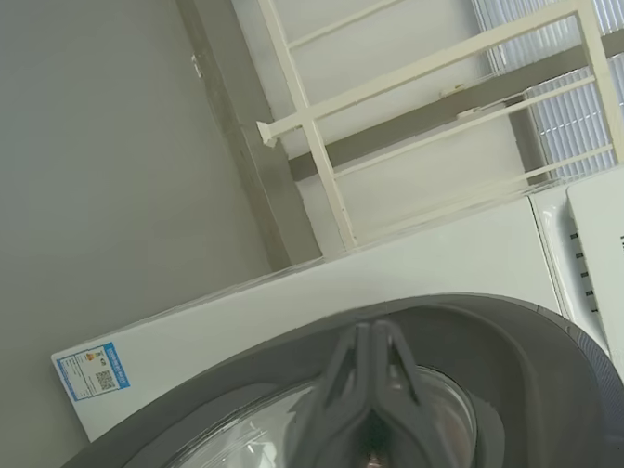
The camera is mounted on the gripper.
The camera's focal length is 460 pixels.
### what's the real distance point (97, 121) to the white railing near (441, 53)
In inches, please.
29.5

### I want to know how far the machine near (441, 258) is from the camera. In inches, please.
18.0

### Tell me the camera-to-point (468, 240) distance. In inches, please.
17.4

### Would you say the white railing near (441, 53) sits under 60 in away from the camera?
Yes.

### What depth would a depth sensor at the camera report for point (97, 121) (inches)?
35.2

